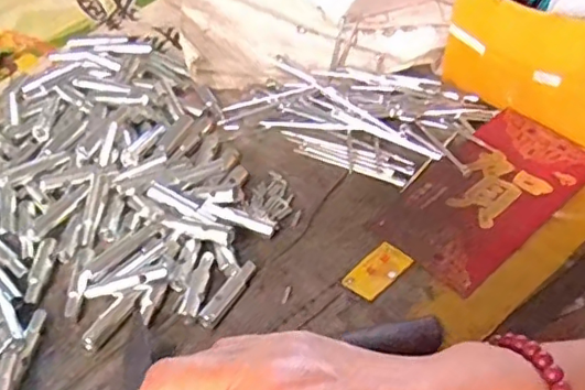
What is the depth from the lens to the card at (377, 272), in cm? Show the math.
Edges: (353, 294), (400, 250)
Physical span across the view ≈ 4.1 cm
Apparent span = √((400 − 353)² + (294 − 250)²) = 64 px
Focal length ≈ 630 px
Depth = focal length × physical span ÷ apparent span = 630 × 4.1 ÷ 64 = 40.4 cm
